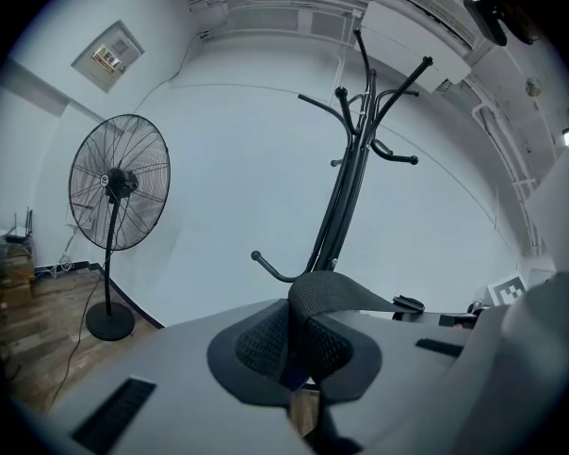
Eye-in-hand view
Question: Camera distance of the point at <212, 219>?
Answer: Maybe 85.7 cm.

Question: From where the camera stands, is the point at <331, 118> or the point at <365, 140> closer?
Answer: That would be the point at <365, 140>.

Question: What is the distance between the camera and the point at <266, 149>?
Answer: The camera is 88.2 cm from the point at <266, 149>.

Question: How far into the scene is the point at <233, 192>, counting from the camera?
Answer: It's roughly 86.6 cm from the lens.

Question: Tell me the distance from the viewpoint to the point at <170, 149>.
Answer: About 90.2 cm.

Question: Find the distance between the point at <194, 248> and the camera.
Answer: 84.8 cm, roughly.

